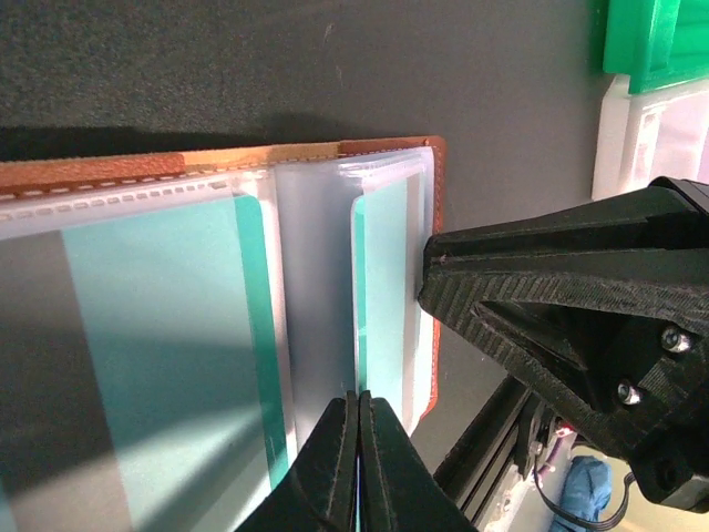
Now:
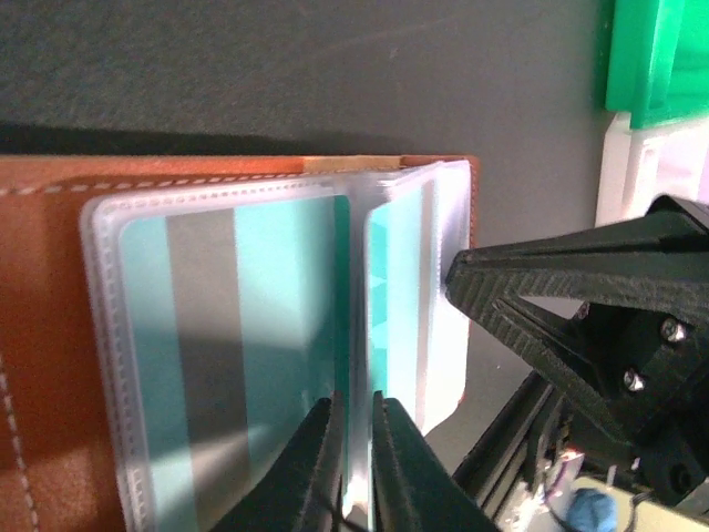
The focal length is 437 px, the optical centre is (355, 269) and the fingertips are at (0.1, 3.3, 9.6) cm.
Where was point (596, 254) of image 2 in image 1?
[588, 252]
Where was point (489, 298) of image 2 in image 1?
[466, 304]
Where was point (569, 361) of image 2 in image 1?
[557, 371]
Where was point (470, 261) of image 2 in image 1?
[443, 261]
